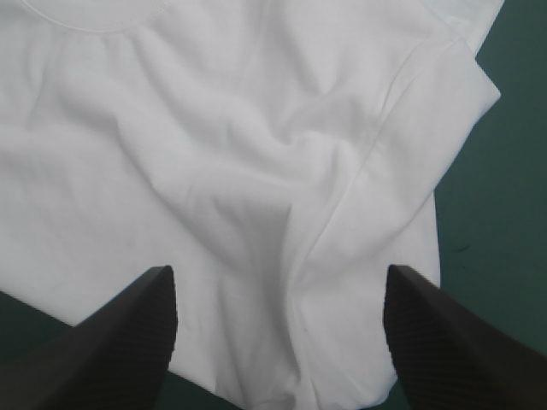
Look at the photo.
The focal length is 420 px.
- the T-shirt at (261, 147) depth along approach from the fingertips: 0.15 m.
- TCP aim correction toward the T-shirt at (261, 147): 0.01 m to the left and 0.00 m up.
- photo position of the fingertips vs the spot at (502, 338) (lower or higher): Higher.
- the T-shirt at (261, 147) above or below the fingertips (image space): Above.
